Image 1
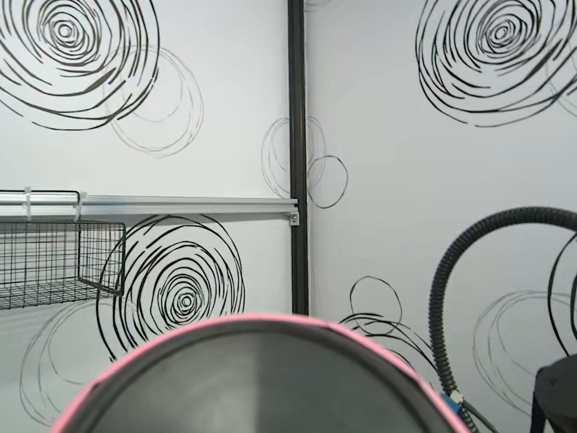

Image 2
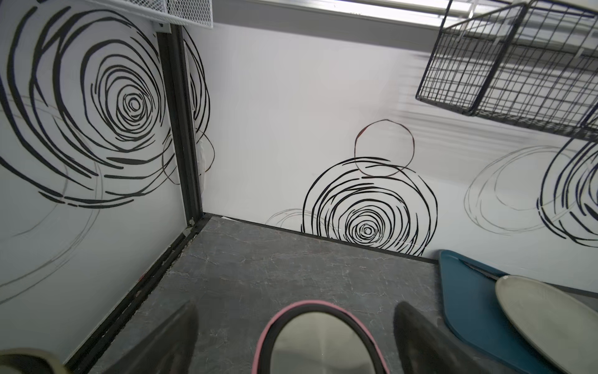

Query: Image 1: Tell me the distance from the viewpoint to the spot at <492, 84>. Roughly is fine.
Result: roughly 71 centimeters
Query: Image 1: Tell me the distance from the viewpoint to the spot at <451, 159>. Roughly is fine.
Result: roughly 76 centimeters
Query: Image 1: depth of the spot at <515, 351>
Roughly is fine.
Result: roughly 70 centimeters
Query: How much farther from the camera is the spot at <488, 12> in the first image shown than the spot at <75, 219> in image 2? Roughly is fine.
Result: 44 centimeters
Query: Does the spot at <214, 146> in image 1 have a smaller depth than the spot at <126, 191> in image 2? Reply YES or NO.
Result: NO
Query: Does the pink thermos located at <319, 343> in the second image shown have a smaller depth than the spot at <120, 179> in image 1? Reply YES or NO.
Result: YES
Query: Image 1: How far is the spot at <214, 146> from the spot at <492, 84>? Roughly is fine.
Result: roughly 52 centimeters
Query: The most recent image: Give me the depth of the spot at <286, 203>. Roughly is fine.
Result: roughly 51 centimeters
